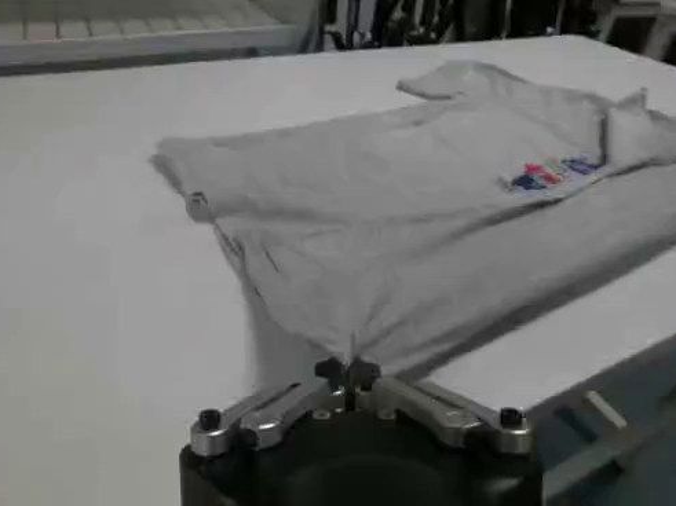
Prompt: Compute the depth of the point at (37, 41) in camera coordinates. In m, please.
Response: Estimated at 0.811 metres.

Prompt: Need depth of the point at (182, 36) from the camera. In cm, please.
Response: Looks like 90.8 centimetres.

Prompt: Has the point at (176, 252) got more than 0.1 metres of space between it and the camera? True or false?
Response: True.

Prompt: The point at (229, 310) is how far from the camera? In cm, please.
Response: Close to 27.9 centimetres.

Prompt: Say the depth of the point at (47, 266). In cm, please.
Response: About 29.5 centimetres.

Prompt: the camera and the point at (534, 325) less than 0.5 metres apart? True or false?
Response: True.

